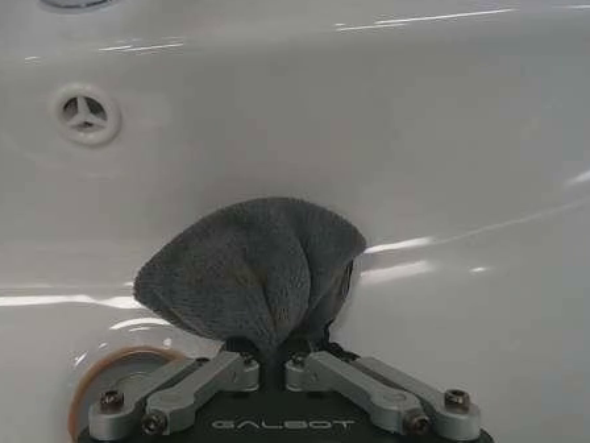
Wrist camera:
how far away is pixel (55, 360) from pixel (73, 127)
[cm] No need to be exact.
12
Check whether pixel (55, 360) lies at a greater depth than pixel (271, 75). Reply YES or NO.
YES.
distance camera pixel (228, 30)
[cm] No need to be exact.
20
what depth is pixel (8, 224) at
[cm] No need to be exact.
24
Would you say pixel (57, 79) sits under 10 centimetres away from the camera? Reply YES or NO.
NO.
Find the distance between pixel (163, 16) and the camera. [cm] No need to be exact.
21
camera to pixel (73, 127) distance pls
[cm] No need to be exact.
21
